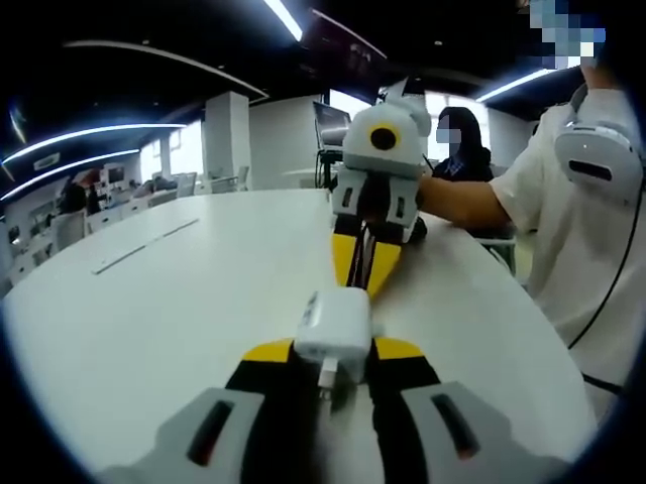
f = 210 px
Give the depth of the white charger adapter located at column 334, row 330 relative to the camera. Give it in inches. Approx. 3.7 in
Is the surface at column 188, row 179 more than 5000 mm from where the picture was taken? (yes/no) No
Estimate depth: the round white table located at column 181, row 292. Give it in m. Approx. 0.177 m
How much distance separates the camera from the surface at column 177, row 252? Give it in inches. Approx. 10.7 in
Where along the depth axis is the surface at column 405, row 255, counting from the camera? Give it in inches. Approx. 9.7 in
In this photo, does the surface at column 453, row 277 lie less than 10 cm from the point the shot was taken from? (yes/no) No
